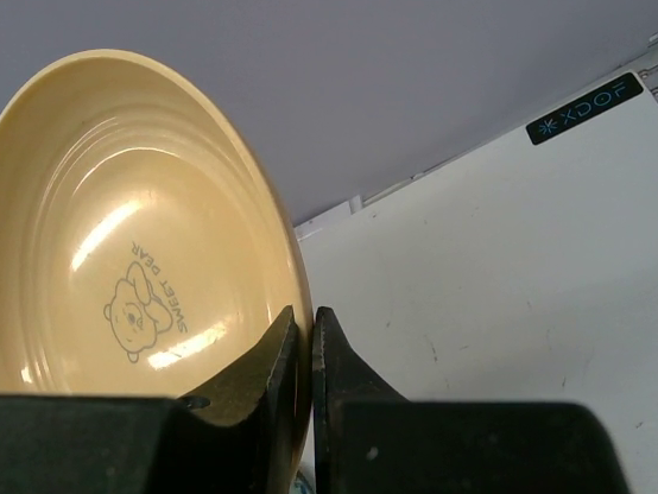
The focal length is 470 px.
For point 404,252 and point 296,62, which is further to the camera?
point 404,252

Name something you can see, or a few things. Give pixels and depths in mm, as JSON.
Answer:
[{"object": "plate", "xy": [115, 234], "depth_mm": 202}]

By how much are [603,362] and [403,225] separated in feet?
0.91

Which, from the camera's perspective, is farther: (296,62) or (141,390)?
(296,62)

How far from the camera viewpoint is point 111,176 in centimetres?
20.0

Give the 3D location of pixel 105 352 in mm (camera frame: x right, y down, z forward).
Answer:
(-101, 47, 207)

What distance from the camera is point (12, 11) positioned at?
1.428 feet

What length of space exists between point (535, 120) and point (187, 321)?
48.9 cm

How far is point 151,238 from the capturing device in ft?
0.63

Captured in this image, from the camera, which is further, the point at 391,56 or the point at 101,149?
the point at 391,56

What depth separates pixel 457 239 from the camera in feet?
1.73

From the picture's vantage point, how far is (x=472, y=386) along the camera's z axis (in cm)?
43.9

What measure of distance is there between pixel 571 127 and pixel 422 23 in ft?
0.64

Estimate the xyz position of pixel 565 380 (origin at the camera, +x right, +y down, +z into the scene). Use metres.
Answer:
(0.203, 0.114, 0.391)

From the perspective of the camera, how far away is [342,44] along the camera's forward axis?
483 mm

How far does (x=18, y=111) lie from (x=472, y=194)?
0.46m

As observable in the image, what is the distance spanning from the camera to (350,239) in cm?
63.5

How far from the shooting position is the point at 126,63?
163 mm
